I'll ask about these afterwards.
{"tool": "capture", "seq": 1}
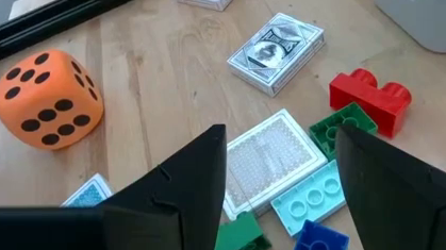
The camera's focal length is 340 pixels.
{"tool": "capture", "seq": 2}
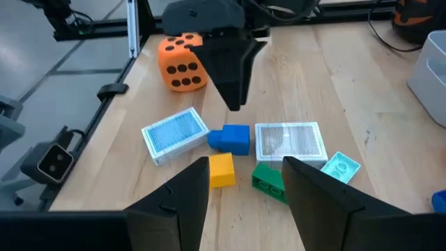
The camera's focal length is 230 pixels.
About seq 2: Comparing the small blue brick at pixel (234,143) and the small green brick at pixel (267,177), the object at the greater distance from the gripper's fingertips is the small blue brick.
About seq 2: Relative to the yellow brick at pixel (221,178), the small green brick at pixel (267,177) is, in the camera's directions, 53 mm to the right, 5 mm up and 16 mm back.
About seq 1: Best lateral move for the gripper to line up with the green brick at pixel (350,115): right.
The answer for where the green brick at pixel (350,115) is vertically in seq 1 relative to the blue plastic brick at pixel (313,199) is up.
